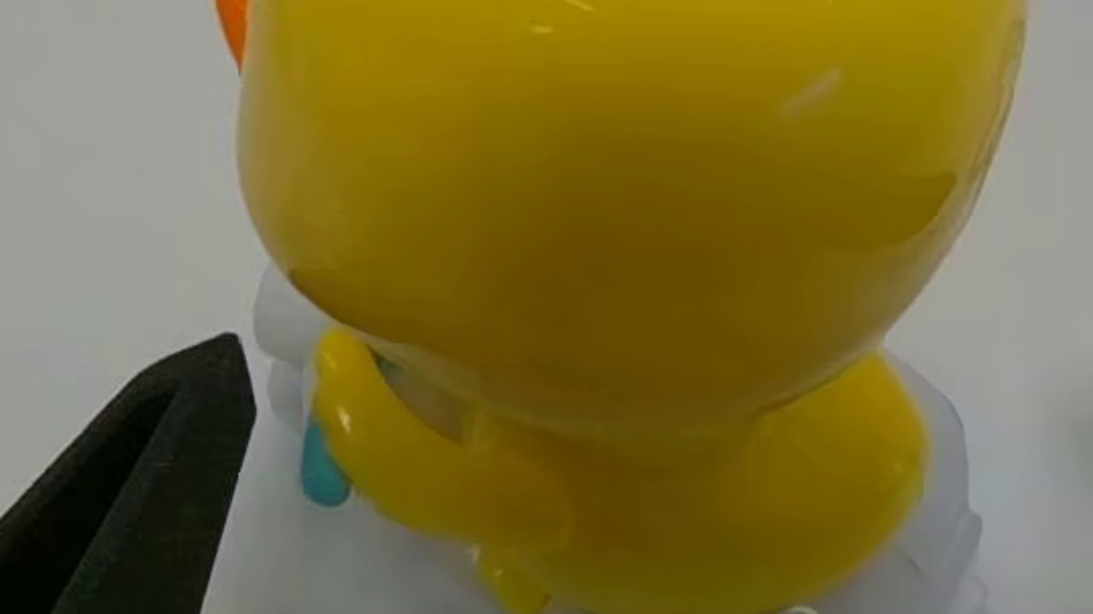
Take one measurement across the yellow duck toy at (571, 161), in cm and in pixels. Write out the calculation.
Real span ~ 5.1 cm
Opposite edges: (241, 161), (988, 161)
Span in pixels = 988 - 241 = 747 px
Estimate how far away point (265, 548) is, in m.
0.180
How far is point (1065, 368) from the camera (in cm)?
19.7
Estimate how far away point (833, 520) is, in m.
0.127
